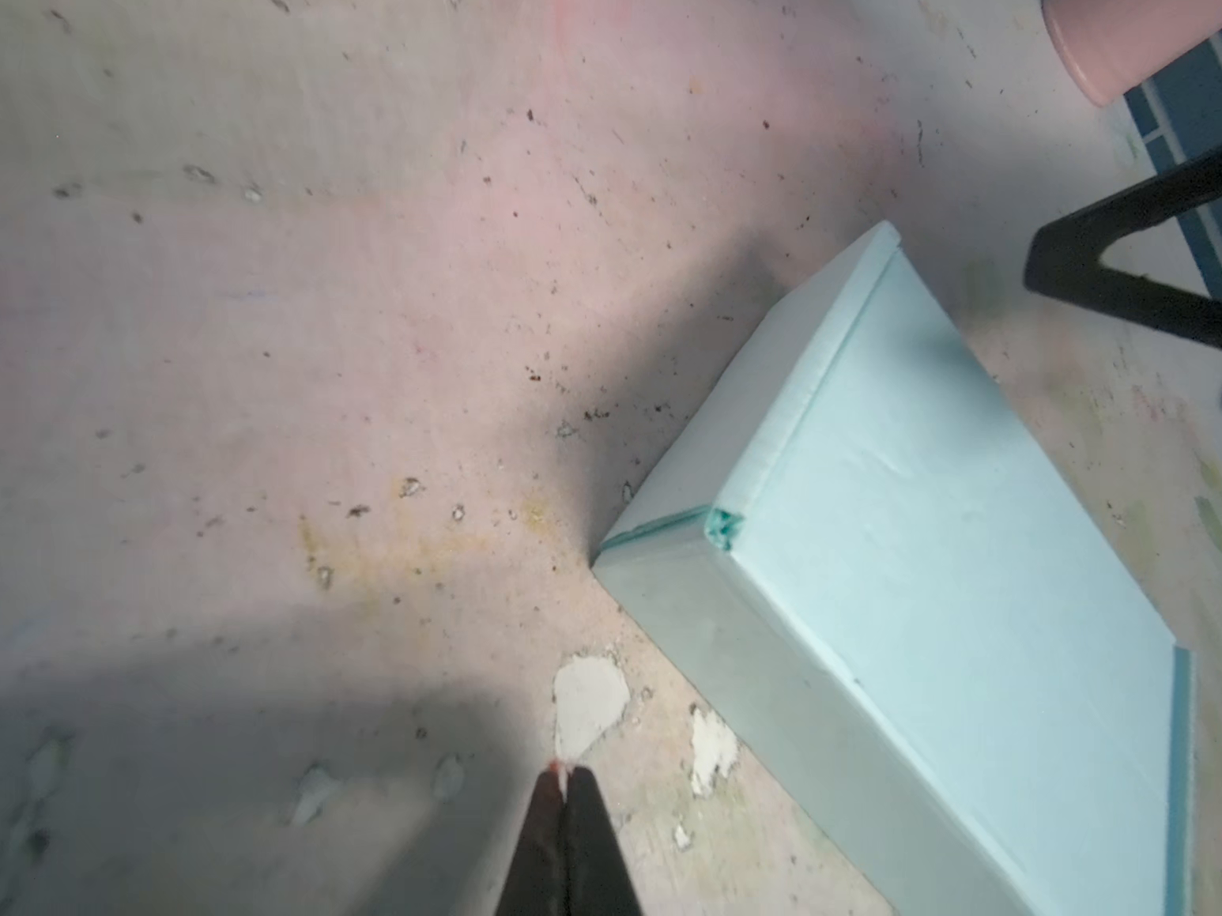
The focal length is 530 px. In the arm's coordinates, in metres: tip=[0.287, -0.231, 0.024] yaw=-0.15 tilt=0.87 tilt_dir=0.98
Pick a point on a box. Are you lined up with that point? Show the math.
Box: at (932, 543)
Spot straight below the gripper: (523, 779)
Gap right in the image: about 0.075 m
Gap up in the image: about 0.044 m
Image right, in the arm's axes = (cos(yaw), sin(yaw)) = (cos(-0.15), sin(-0.15)) = (0.989, -0.149)
Image up, in the arm's axes = (-sin(yaw), cos(yaw)) = (0.149, 0.989)
Move = gap right * image right + gap up * image up = 0.075 * (0.989, -0.149) + 0.044 * (0.149, 0.989) = (0.081, 0.032) m
Target = tip + move = (0.287, -0.231) + (0.081, 0.032) = (0.368, -0.199) m
Distance to move = sqrt(0.081^2 + 0.032^2) = 0.087 m
Lined up (within 0.02 m)? 0.087 >= 0.02, so no
